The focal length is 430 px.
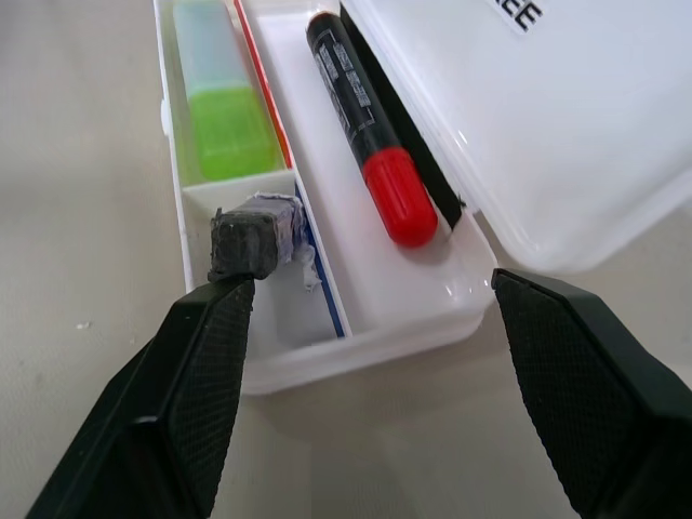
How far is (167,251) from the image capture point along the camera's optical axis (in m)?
0.129

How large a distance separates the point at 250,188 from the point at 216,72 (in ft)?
0.185

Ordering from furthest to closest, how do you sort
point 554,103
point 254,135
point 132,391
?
point 254,135, point 554,103, point 132,391

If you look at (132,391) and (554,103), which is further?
(554,103)

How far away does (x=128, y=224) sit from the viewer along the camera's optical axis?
13.4cm

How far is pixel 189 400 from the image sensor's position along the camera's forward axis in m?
0.063

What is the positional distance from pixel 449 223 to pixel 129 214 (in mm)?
101

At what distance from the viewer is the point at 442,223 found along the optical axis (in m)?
0.134

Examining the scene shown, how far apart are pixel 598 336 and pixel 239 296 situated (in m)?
0.069

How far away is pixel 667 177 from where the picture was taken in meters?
0.083

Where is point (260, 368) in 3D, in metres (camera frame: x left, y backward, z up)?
(0.017, -0.093, -0.024)

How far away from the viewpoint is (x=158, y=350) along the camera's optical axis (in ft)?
0.216

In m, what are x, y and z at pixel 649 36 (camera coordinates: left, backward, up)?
(-0.065, -0.087, 0.047)

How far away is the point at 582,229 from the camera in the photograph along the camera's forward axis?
99 millimetres

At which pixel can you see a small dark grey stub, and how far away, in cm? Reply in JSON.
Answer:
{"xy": [253, 239], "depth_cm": 9.5}

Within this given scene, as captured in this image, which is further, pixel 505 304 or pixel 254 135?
pixel 254 135

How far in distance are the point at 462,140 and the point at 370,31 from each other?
7.0 centimetres

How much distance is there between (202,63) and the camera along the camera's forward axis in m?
0.157
